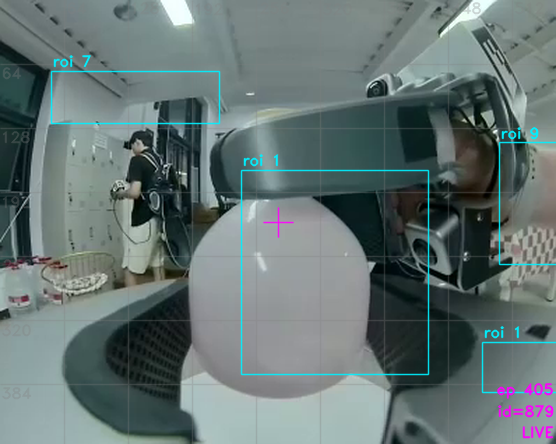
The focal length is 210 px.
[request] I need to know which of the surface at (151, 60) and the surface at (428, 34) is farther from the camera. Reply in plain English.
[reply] The farther one is the surface at (151, 60).
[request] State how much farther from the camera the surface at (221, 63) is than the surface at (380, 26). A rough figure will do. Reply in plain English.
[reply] 2 feet, approximately.
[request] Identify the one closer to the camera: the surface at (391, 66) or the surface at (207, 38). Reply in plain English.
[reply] The surface at (207, 38) sits closer.
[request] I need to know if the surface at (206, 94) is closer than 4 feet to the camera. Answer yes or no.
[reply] No
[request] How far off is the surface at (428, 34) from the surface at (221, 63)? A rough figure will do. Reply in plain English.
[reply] 9 feet
